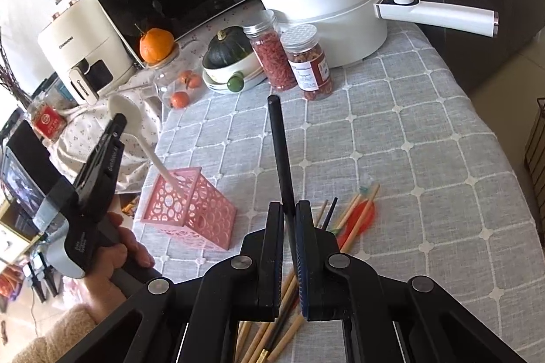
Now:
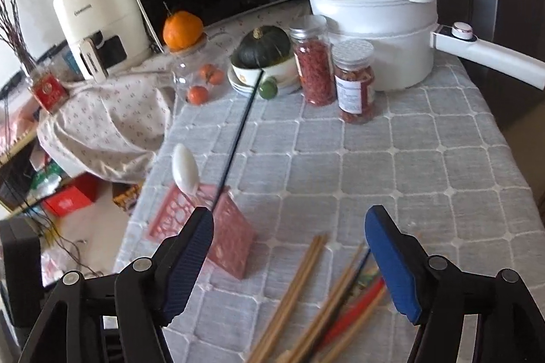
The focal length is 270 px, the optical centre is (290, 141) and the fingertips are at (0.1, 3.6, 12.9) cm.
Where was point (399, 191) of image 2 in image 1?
[358, 152]
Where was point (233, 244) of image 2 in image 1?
[216, 220]
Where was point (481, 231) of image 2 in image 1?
[441, 178]
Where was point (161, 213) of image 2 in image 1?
[151, 200]
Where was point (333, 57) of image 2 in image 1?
[282, 44]
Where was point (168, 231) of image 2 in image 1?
[159, 215]
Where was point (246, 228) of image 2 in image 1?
[227, 204]
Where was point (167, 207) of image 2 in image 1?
[156, 194]
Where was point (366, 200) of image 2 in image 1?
[329, 165]
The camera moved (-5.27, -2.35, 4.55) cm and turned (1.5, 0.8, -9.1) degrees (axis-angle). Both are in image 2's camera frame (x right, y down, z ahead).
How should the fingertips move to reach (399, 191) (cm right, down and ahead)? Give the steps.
Same point in image 1: (358, 152)
Lens distortion: too large to triangulate
Estimated depth: about 31.3 cm
Right of the camera: about 13.6 cm
Down from the camera: about 6.3 cm
From the fingertips = (right, down, depth) - fingertips = (13.6, 6.3, 31.3) - (0.1, 3.6, 12.9) = (13.5, 2.7, 18.4) cm
Would closing now pinch that exact spot? no
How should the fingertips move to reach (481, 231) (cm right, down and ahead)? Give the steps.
Same point in image 1: (441, 178)
Lens distortion: too large to triangulate
Estimated depth: about 24.2 cm
Right of the camera: about 22.1 cm
Down from the camera: about 10.5 cm
From the fingertips = (right, down, depth) - fingertips = (22.1, 10.5, 24.2) - (0.1, 3.6, 12.9) = (22.0, 6.9, 11.3) cm
Would closing now pinch that exact spot? no
